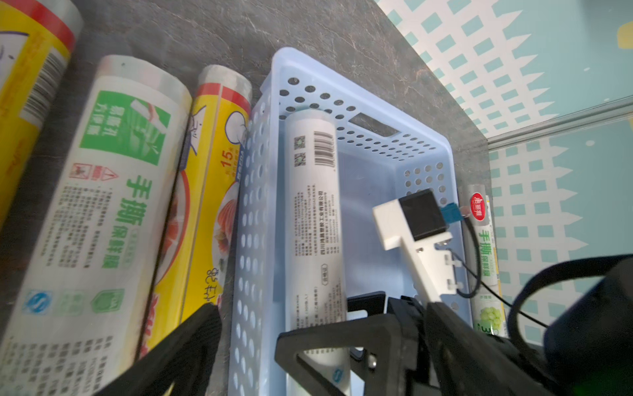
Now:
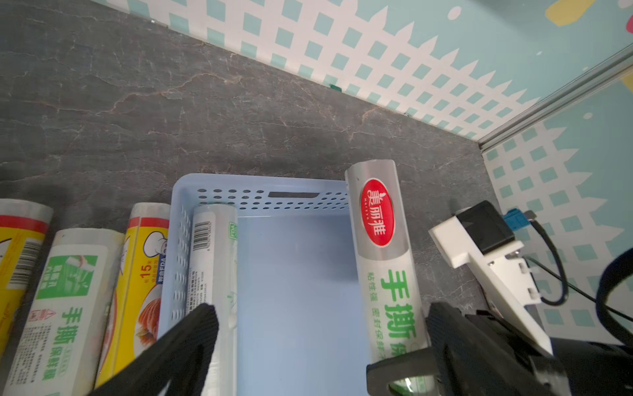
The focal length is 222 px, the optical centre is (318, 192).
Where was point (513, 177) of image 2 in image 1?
[506, 181]
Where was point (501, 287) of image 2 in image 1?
moved
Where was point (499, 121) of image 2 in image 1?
[513, 126]
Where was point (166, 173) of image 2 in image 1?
[230, 45]
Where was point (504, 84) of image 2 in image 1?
[541, 90]
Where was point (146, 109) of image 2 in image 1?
out of view
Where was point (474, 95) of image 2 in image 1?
[510, 92]
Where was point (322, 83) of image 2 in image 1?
[388, 17]
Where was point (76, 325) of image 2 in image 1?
[145, 203]
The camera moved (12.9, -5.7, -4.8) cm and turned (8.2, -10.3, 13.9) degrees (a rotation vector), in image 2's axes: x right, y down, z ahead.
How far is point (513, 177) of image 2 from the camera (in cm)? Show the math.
Same point in image 1: (506, 181)
Lens distortion: small
Corrected for the turn = (506, 181) rotated by (-8.2, 10.3, -13.9) degrees = (578, 155)
Parallax in x = 578 - 513 = 65 px
Pixels from centre = 578 - 318 = 260 px
Depth = (focal length · move right - pixels from centre · move ahead) / parallax = (222 · 12.9 - 260 · (-4.8)) / 65 = (2863.8 - (-1248)) / 65 = 4111.8 / 65 = 63.3 cm
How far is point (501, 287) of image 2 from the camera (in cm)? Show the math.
Same point in image 1: it moved, so can't triangulate
Depth ≈ 15.0 cm
